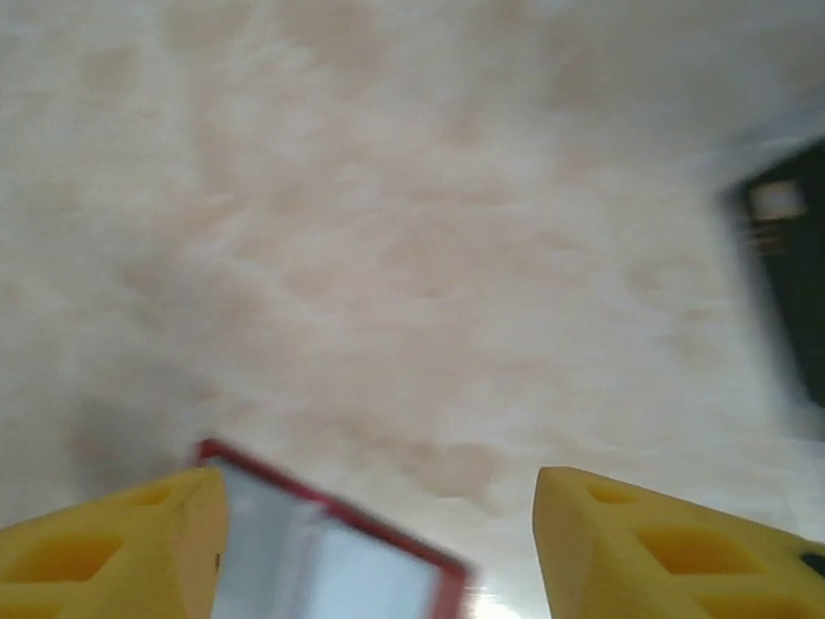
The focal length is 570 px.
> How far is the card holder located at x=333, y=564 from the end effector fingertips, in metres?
0.192 m
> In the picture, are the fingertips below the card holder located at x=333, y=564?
no
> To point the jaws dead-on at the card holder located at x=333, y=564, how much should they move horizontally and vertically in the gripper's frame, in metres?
left 0.020 m, then down 0.157 m
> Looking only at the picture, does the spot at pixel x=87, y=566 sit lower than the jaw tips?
yes
